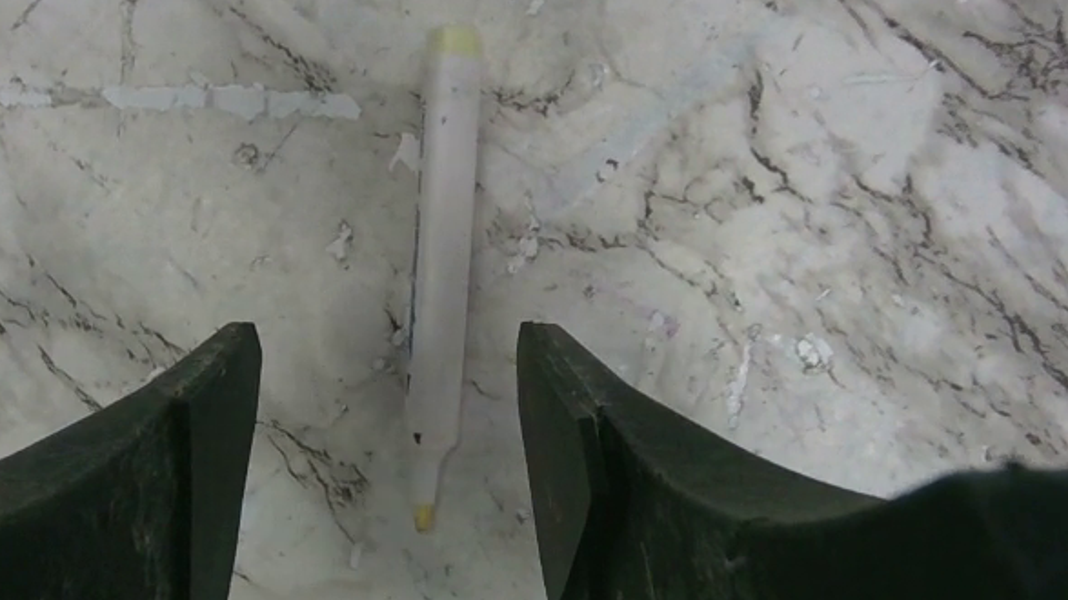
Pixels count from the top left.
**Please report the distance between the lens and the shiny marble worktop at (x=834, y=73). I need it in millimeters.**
172

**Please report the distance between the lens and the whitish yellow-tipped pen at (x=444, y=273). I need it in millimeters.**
180

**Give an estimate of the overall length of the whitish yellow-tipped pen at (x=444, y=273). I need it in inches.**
4.6

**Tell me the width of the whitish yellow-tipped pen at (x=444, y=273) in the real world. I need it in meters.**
0.013

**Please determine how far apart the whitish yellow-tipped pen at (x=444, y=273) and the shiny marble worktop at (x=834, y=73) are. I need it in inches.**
3.8

